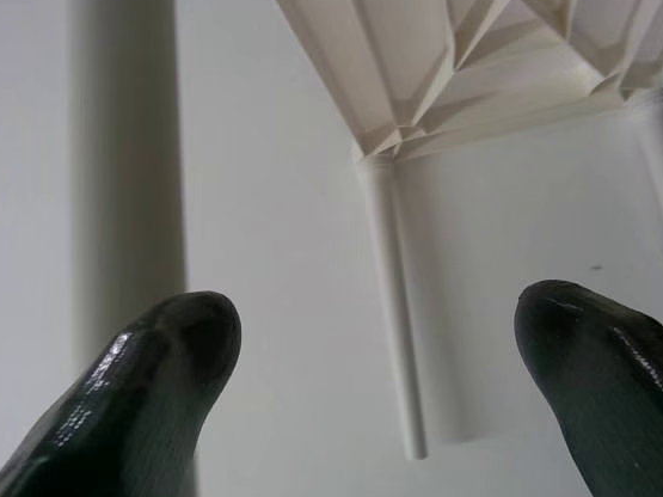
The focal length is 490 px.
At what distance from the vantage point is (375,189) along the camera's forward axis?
2.019 feet

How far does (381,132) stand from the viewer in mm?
573

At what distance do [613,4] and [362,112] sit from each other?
0.245 metres

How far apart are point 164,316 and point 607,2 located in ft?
1.595

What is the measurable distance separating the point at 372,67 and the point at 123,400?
0.451 metres

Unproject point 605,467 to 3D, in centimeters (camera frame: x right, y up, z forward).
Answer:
(4.2, -3.4, 7.4)

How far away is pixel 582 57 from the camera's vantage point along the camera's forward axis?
49.4cm

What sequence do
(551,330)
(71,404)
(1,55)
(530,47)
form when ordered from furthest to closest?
1. (1,55)
2. (530,47)
3. (551,330)
4. (71,404)

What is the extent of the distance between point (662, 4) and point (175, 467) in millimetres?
539

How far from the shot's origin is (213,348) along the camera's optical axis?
0.090 m

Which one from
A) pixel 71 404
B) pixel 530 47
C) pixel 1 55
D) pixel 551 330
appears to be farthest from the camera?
pixel 1 55

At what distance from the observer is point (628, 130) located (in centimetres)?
61.1

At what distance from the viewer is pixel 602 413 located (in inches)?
2.95

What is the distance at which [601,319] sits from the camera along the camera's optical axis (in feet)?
0.253

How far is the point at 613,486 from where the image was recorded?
0.073m

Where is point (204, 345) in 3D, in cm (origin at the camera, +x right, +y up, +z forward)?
(-2.2, -1.7, 8.5)

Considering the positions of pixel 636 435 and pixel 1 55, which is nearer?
pixel 636 435

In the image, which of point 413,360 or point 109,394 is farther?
point 413,360

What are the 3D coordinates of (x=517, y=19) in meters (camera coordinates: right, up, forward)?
(0.165, 0.203, 0.434)

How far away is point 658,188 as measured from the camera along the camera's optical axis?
595 mm

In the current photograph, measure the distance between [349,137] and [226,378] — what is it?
55.6 cm

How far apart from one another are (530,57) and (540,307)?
475 millimetres

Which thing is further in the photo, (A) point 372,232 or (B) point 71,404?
(A) point 372,232
